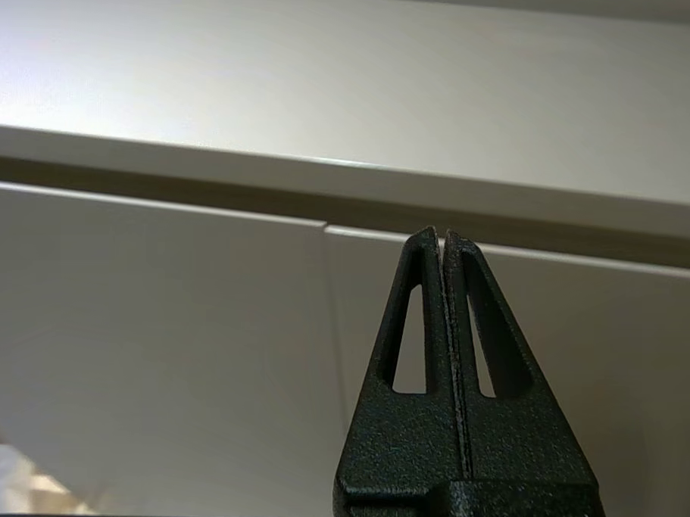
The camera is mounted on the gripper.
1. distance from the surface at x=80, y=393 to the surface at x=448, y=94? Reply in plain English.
51.9 centimeters or so.
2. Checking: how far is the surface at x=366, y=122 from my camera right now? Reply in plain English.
Somewhere near 31.1 centimeters.
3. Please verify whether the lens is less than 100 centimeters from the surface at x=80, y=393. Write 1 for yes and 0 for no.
1
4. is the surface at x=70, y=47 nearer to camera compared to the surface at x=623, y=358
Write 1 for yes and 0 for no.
0
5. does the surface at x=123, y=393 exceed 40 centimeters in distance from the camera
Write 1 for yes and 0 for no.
1
